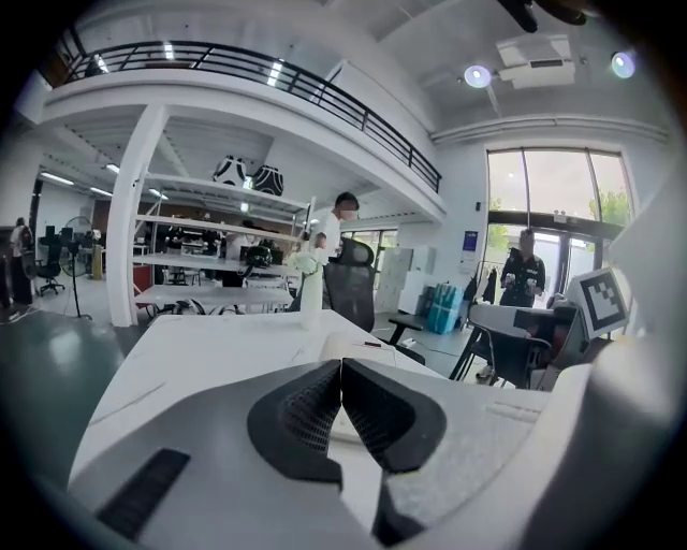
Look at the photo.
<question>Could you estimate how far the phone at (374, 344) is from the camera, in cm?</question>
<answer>Approx. 35.9 centimetres.</answer>
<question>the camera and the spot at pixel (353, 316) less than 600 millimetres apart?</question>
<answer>Nope.</answer>
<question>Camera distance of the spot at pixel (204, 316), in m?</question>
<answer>Approx. 0.463 metres.</answer>
